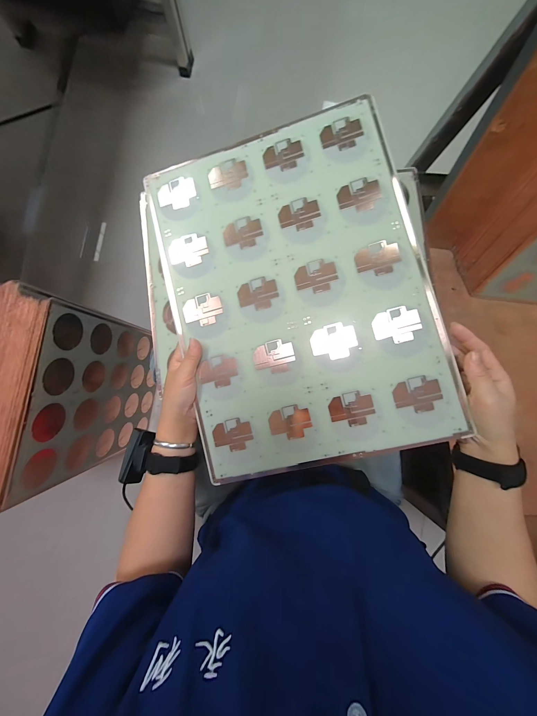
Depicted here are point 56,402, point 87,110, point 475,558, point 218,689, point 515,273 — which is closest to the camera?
point 218,689

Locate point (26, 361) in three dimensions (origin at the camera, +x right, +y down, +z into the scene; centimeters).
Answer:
(-37.9, 0.6, 40.4)

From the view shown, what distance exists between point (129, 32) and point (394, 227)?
1117 millimetres

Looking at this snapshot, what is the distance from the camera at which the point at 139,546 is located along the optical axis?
1.028ft

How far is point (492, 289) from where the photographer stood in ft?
1.83

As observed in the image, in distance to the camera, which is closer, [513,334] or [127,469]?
[127,469]

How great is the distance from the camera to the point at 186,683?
170 mm

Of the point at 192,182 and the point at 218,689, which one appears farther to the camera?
the point at 192,182

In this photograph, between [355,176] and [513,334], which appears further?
[513,334]

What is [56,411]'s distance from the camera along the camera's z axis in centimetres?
45.5

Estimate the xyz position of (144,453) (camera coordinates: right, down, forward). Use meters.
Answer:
(-0.167, 0.129, 0.348)

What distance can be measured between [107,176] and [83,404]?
0.88m

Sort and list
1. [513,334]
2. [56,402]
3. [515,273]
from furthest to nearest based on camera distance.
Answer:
1. [513,334]
2. [515,273]
3. [56,402]

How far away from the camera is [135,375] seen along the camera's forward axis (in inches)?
27.29

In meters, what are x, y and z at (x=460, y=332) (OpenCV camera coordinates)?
(0.226, -0.030, 0.304)

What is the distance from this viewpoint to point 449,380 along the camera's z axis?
30.7 cm

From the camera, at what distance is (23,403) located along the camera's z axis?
398mm

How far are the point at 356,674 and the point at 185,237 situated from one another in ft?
1.50

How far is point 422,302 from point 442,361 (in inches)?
2.96

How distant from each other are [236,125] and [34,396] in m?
1.20

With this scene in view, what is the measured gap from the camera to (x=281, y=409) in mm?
340

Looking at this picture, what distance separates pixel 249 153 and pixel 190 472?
0.45 m

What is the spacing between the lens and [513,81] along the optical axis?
1.262 ft
